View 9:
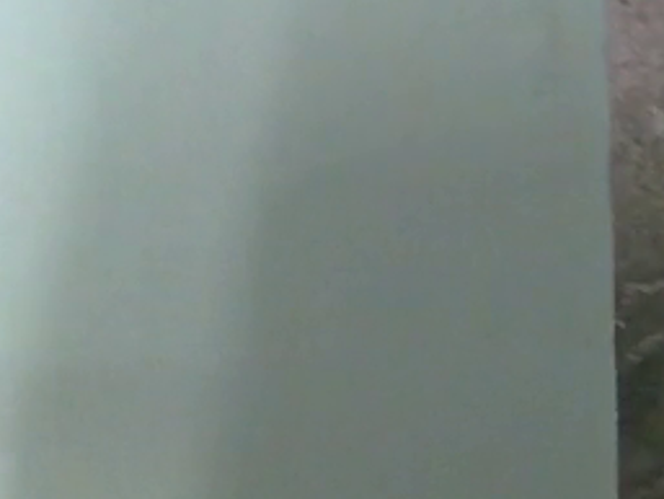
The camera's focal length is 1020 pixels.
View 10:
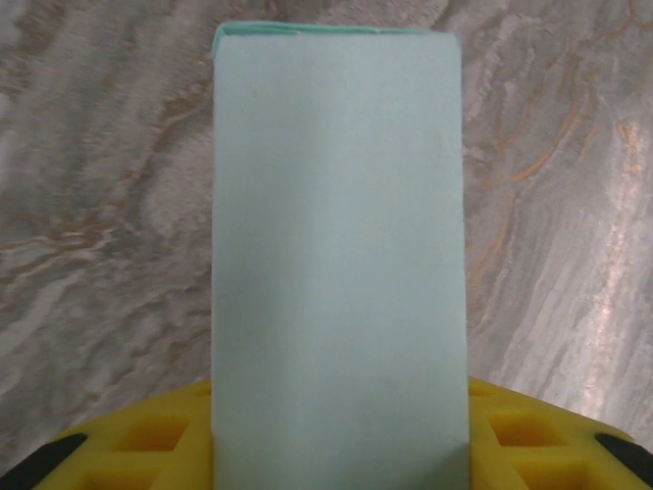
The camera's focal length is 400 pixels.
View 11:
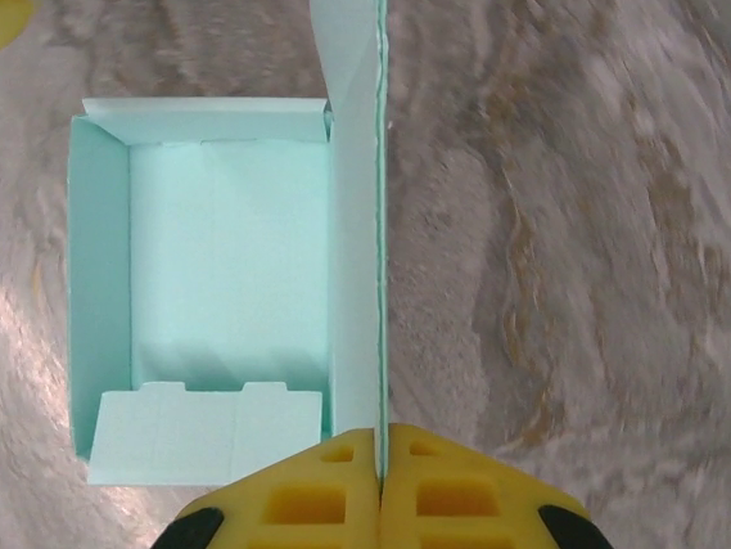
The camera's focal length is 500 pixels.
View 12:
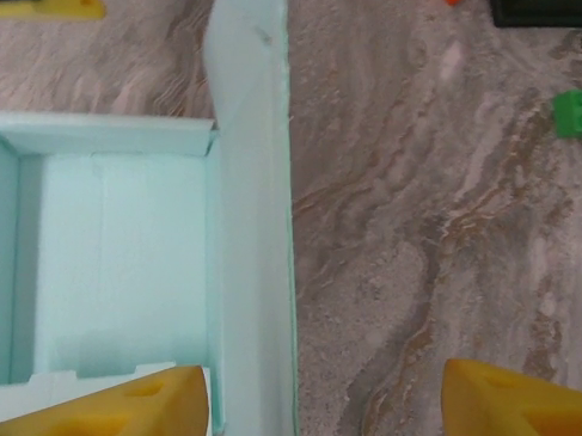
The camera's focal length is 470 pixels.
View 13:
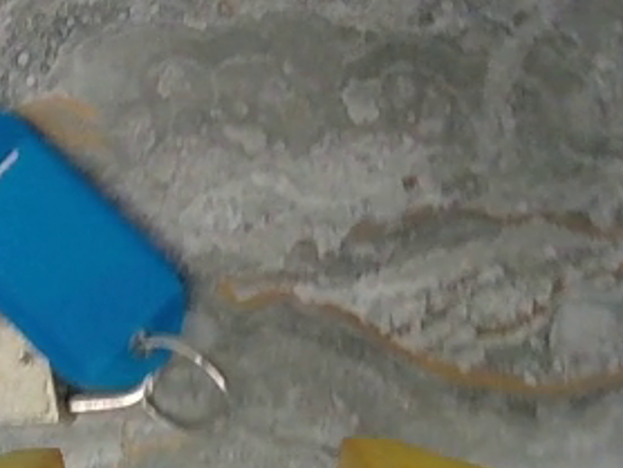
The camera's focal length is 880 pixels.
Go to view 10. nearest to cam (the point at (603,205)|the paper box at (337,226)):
The paper box at (337,226)
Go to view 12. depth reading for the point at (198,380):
91 millimeters
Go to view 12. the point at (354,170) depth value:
300 millimeters
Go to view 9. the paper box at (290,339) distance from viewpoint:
62 millimeters
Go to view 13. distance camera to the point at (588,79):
114 millimeters
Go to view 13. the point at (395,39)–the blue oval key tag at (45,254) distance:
57 millimeters
